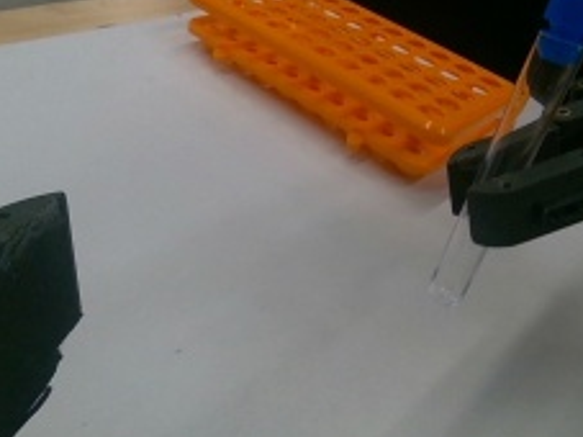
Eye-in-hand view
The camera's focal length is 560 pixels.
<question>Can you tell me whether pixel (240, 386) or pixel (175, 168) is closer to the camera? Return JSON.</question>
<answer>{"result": "pixel (240, 386)"}</answer>
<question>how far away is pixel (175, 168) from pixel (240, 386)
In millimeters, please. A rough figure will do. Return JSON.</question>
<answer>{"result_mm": 151}</answer>
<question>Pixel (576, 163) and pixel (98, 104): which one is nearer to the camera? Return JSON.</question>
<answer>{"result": "pixel (576, 163)"}</answer>
